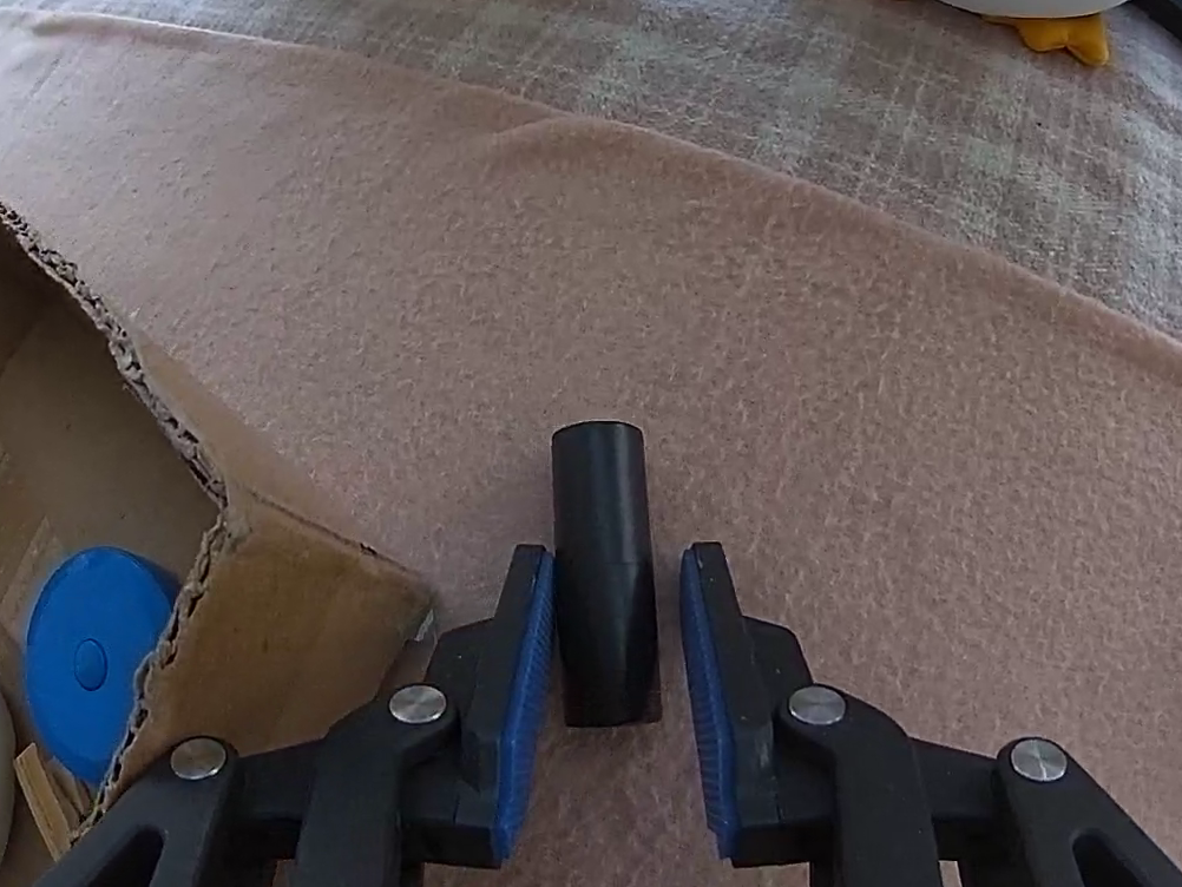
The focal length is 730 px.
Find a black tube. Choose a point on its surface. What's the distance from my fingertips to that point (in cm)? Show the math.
Where the fingertips would meet: at (622, 579), depth ≈ 12.9 cm
Black tube: at (604, 575), depth ≈ 11.6 cm
Ahead = object depth - fingertip depth = 11.6 - 12.9 = -1.3 cm
Right of the fingertips ≈ -0.3 cm
Down from the fingertips ≈ -0.4 cm
Straight-line distance = √(ahead² + right² + down²) = √((-1.3)² + (-0.3)² + (-0.4)²) = 1.4 cm
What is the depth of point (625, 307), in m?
0.15
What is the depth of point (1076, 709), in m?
0.11
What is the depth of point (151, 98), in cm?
21.0
